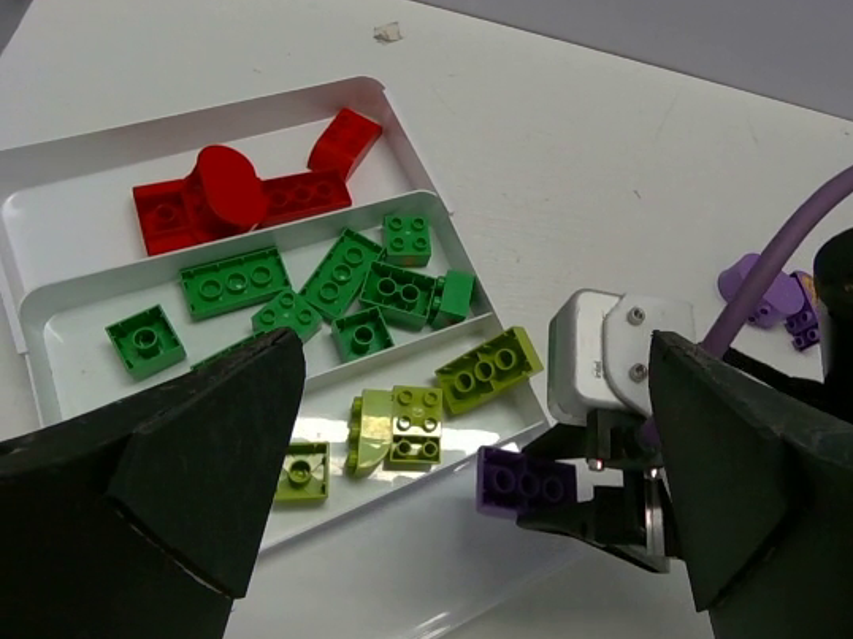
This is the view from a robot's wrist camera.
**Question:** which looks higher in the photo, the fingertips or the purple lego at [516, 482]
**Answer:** In the photo, the fingertips appear higher than the purple lego at [516, 482].

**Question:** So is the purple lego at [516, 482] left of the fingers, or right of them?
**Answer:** The purple lego at [516, 482]? right.

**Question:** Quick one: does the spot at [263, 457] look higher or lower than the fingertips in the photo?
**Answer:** In the photo, the spot at [263, 457] appears lower than the fingertips.

